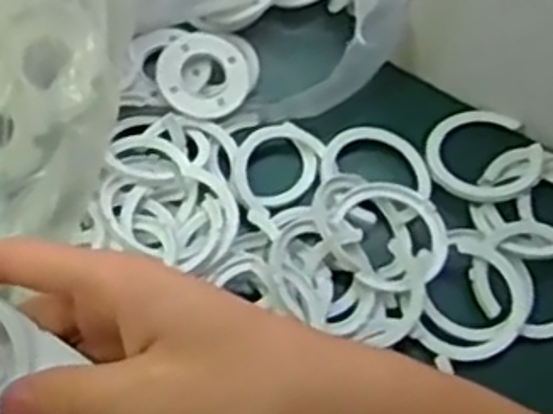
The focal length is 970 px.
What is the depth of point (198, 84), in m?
0.46
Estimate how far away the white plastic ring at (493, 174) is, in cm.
45.0
